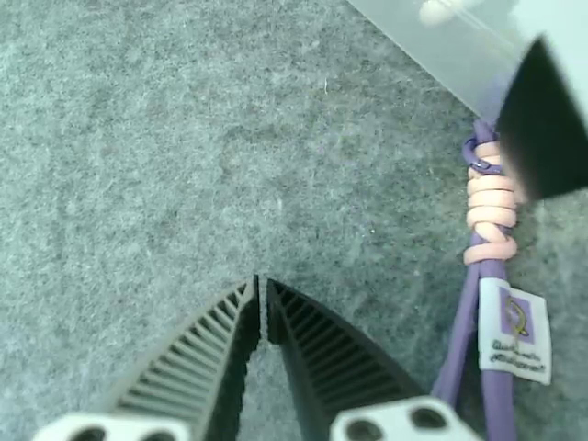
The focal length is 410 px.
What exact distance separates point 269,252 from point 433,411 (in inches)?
3.70

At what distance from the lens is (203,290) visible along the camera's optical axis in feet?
0.511

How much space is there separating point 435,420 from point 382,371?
0.016 meters

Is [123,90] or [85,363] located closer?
[85,363]

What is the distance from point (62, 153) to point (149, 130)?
0.125 feet

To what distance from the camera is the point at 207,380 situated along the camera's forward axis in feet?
0.273

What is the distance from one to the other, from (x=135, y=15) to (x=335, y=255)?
145 mm

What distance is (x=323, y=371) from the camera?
87 millimetres

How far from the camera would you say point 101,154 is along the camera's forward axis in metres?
0.175

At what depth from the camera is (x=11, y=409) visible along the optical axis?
15.0 centimetres

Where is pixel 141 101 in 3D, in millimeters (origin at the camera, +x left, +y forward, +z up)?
(65, 180, 52)

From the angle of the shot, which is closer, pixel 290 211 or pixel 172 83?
pixel 290 211

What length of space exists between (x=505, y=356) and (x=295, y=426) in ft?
0.234

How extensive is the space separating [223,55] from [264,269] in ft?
0.317

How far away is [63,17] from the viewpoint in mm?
196

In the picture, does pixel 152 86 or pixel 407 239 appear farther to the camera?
pixel 152 86

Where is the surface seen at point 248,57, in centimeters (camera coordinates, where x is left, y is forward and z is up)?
(1.9, 18.1, 7.1)

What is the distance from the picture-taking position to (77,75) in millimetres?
186

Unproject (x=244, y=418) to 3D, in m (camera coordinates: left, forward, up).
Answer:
(0.016, 0.143, -0.068)

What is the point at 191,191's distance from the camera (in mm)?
167

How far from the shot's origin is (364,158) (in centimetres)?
16.3
